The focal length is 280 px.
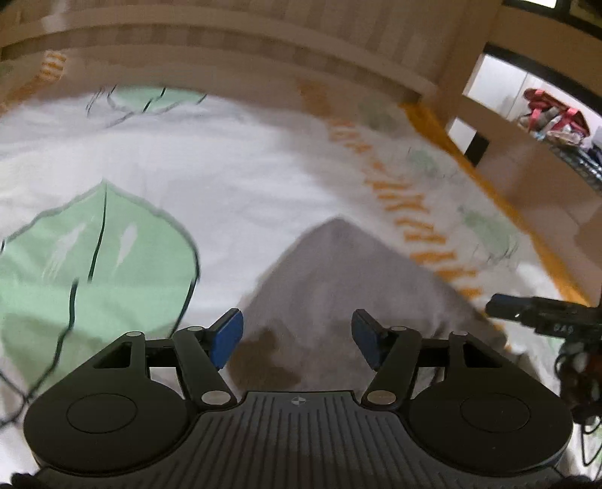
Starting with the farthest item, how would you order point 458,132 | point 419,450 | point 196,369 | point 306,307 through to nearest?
point 458,132 → point 306,307 → point 196,369 → point 419,450

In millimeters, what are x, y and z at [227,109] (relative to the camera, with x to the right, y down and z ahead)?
(-136, -279, 482)

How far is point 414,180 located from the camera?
0.523 meters

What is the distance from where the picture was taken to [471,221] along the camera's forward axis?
0.484 m

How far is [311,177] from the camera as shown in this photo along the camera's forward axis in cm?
40.9

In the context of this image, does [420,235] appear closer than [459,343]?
No

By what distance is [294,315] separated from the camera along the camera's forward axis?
20.9cm

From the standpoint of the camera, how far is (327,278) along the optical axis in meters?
0.251

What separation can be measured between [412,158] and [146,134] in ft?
1.946

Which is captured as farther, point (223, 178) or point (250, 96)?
point (250, 96)

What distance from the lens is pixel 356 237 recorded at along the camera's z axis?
1.001 ft

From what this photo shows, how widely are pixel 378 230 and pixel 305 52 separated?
792 mm

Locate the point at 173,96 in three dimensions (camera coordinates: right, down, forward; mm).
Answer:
(-252, -319, 466)

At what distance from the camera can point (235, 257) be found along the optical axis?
26.1 centimetres

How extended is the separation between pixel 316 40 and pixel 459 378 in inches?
40.02

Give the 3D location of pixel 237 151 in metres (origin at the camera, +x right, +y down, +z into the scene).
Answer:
(-0.089, -0.152, 0.393)

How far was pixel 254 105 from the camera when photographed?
1.782 feet

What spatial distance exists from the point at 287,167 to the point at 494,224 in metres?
0.465

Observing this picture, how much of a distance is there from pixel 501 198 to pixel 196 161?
0.819 meters

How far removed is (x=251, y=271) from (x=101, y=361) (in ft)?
0.609

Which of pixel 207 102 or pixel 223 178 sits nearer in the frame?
pixel 223 178

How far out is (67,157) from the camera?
0.899 feet

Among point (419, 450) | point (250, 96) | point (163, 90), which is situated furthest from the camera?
point (250, 96)
